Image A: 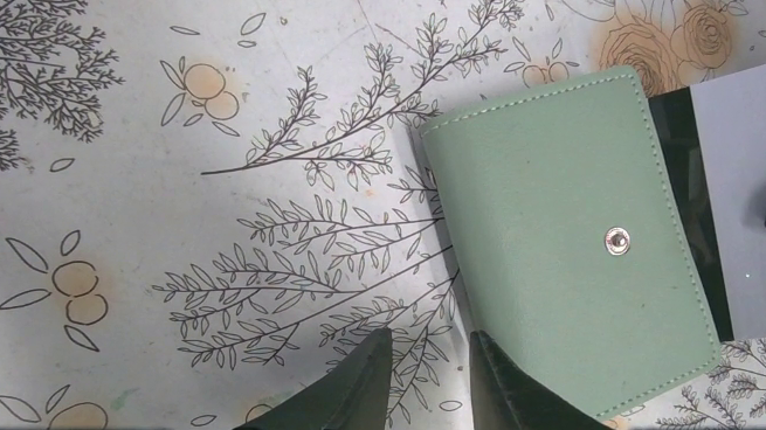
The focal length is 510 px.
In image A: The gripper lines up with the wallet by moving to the right.
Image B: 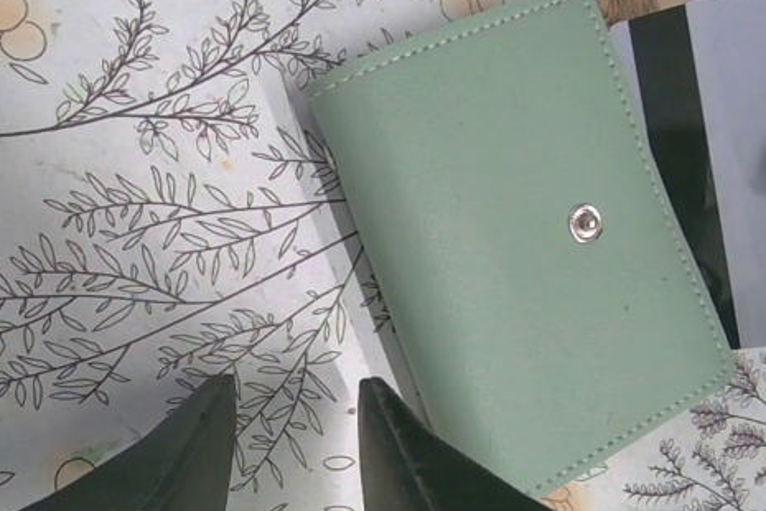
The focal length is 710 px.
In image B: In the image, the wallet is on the right.
